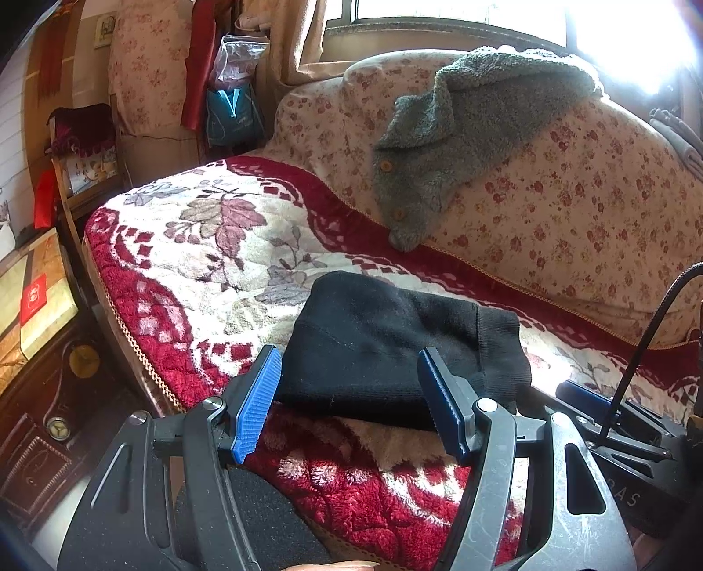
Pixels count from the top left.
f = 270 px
Operator: What's the range from the camera to the spot at (x=323, y=171) in cm?
Robot: 63.7cm
Operator: Need to know how much deeper the spot at (x=488, y=180) is than the spot at (x=165, y=323). Use cm.
Robot: 19.2cm
Operator: How much farther into the scene does the spot at (x=467, y=226) lie than the spot at (x=154, y=286) in cm?
Robot: 20.3cm
Operator: How far is it from the spot at (x=488, y=180) over to the spot at (x=323, y=171) in cm?
Robot: 39.8cm
Operator: I want to know how far the spot at (x=170, y=161) is from the spot at (x=467, y=226). Use cm.
Robot: 129.8cm
